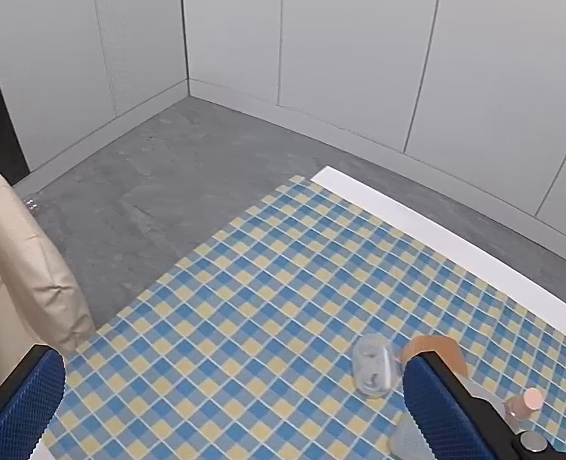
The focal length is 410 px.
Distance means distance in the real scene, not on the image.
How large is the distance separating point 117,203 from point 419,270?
3.154 feet

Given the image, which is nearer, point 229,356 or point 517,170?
point 229,356

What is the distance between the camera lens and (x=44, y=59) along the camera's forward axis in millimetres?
967

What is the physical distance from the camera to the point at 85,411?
0.29 metres

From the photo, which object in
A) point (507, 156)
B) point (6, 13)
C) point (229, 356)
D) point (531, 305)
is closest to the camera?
point (229, 356)

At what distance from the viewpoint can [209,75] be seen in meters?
1.49

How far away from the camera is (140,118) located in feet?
4.69

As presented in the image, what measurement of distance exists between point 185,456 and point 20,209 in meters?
0.29

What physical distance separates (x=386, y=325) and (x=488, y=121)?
89.4 cm

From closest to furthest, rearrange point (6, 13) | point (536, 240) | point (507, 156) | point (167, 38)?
point (6, 13)
point (507, 156)
point (536, 240)
point (167, 38)

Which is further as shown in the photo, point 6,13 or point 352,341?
point 6,13

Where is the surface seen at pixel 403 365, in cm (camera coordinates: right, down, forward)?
(11.0, 12.0, 34.2)

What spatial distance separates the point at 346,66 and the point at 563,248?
0.90m

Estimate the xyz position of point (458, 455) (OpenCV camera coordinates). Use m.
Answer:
(0.041, 0.050, 0.075)

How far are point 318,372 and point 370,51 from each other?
1.02m

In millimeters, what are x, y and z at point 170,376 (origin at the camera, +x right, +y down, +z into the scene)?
(-95, 128, 328)

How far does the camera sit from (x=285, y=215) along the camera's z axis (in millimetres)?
479

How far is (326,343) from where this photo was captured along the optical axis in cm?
36.4

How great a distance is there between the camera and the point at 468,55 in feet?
3.09

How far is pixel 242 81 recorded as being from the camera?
142.3 centimetres

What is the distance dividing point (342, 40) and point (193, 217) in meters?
0.69

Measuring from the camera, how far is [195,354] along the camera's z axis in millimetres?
346
